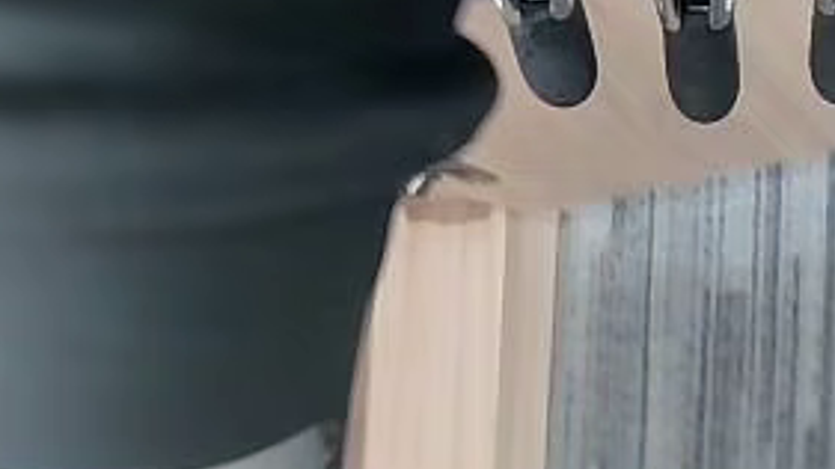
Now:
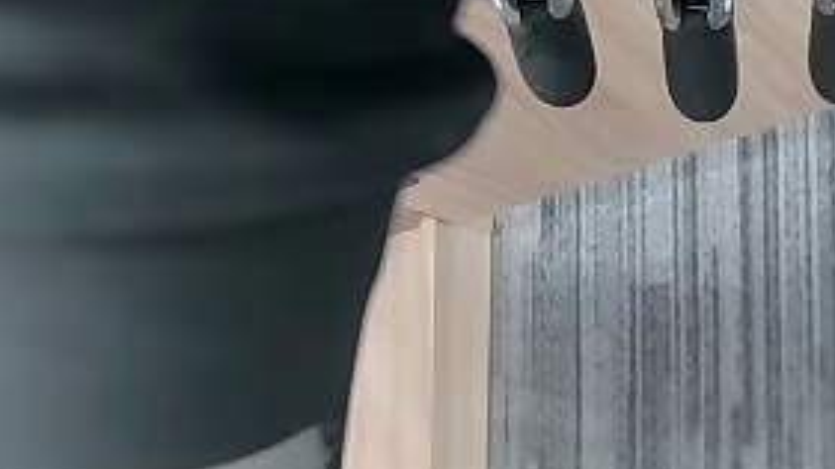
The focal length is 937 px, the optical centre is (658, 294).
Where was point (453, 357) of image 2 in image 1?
[517, 358]
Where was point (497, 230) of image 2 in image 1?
[565, 225]
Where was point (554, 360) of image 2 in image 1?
[619, 364]
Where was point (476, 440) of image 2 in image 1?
[536, 442]
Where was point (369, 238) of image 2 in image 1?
on the gripper
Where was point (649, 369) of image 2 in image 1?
[720, 382]
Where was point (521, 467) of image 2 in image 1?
out of view
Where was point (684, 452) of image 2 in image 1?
out of view
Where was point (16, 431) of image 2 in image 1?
on the gripper
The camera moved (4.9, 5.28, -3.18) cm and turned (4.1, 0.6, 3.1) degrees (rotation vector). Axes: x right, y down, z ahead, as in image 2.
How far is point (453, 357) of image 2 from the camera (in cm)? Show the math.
In image 1: (517, 358)
Lens distortion: small
Without the rotation = (517, 358) rotated by (-4.1, -0.6, -3.1) degrees = (511, 434)
Shift in y = 434 - 357 = 77 px
Pixels from centre = 434 - 294 = 140 px
Depth = (focal length * move down - pixels from centre * move ahead) / shift = (937 * 5.28 - 140 * (-3.18)) / 77 = (4947.36 - (-445.2)) / 77 = 5392.56 / 77 = 70.0 cm
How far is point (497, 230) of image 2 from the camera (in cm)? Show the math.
In image 1: (565, 225)
Lens distortion: small
Without the rotation = (565, 225) rotated by (-4.1, -0.6, -3.1) degrees = (554, 297)
Shift in y = 297 - 230 = 67 px
Pixels from centre = 297 - 294 = 3 px
Depth = (focal length * move down - pixels from centre * move ahead) / shift = (937 * 5.28 - 3 * (-3.18)) / 67 = (4947.36 - (-9.54)) / 67 = 4956.9 / 67 = 74.0 cm
